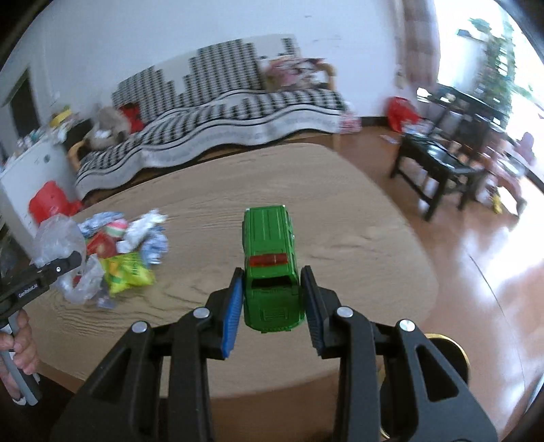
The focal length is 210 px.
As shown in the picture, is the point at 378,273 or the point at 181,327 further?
the point at 378,273

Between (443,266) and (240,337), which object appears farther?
(443,266)

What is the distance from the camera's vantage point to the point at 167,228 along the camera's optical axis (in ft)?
1.191

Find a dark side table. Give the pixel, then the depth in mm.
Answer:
(439, 163), 715 mm

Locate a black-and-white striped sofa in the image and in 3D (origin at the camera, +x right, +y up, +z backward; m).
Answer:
(217, 112), at (-0.268, 0.538, -0.912)

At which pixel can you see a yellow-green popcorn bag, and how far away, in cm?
(127, 272), 24.2 cm

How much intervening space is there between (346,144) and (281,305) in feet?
5.437

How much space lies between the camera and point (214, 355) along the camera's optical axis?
0.196ft

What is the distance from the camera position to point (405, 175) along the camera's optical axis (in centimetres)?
98.3

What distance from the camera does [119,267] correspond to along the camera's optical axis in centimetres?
24.1

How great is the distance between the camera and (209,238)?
12.93 inches

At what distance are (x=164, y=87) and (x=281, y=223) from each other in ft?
5.223

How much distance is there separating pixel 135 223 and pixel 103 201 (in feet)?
1.124

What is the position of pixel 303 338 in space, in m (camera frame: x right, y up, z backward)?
(0.034, -0.126, -0.198)

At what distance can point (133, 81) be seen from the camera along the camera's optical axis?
3.467 ft

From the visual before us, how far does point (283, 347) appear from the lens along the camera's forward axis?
0.633 feet

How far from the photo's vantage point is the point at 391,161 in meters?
1.265

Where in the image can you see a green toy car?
[270, 268]

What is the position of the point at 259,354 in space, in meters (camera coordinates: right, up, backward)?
(-0.014, -0.142, -0.190)

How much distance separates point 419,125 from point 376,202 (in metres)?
1.972

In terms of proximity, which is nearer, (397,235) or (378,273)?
(378,273)

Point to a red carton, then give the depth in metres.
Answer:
[101,245], 0.281 metres

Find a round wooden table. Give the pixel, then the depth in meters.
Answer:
[340, 211], 0.331 meters
